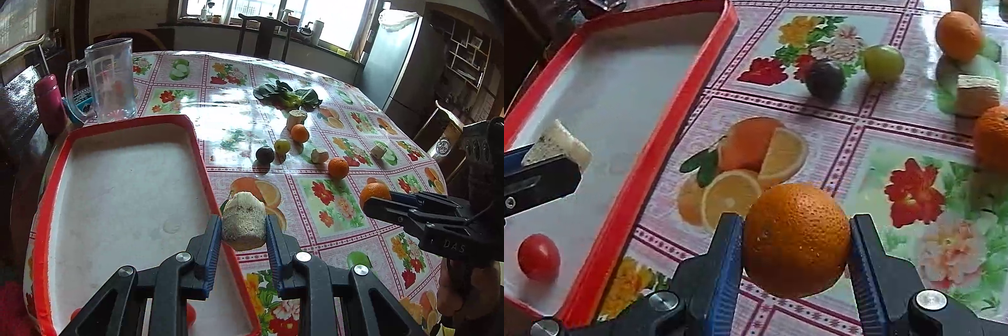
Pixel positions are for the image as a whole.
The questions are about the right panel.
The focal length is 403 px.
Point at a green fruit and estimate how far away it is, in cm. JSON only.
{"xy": [884, 62], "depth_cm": 25.7}
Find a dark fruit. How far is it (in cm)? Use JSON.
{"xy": [825, 80], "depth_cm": 26.3}
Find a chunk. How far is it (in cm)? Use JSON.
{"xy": [558, 143], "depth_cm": 16.9}
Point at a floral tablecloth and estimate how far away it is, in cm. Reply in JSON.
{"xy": [914, 188], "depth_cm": 21.0}
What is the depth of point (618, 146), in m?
0.29
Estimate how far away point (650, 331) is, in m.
0.06
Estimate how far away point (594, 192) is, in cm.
26.6
